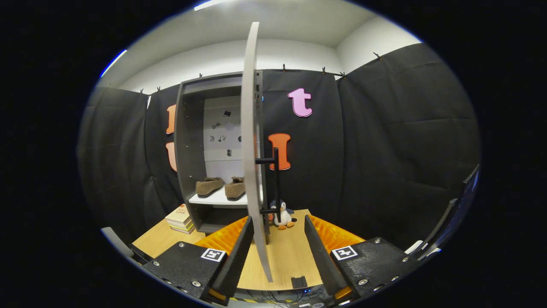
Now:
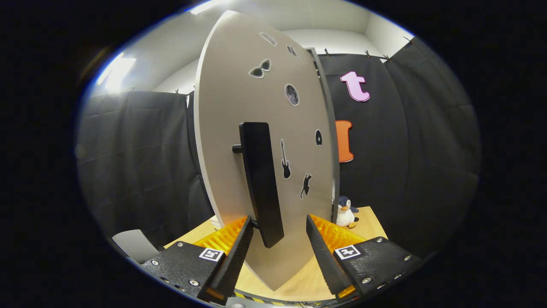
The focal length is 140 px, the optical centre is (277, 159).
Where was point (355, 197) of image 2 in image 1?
[293, 201]
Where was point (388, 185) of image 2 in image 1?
[323, 191]
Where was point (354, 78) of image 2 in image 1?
[300, 95]
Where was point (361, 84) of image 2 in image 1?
[306, 100]
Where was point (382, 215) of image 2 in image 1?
[320, 217]
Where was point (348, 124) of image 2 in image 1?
[288, 137]
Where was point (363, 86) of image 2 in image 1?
[308, 102]
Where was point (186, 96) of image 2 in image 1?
[148, 96]
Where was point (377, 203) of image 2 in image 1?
[315, 207]
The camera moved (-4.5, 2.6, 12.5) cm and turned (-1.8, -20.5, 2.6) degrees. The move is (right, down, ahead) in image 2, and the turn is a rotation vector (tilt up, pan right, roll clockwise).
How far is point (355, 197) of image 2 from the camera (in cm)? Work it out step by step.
In image 1: (293, 201)
Lens distortion: too large to triangulate
Estimated depth ≈ 82.3 cm
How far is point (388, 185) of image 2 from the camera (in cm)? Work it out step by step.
In image 1: (323, 191)
Lens distortion: too large to triangulate
Estimated depth ≈ 72.0 cm
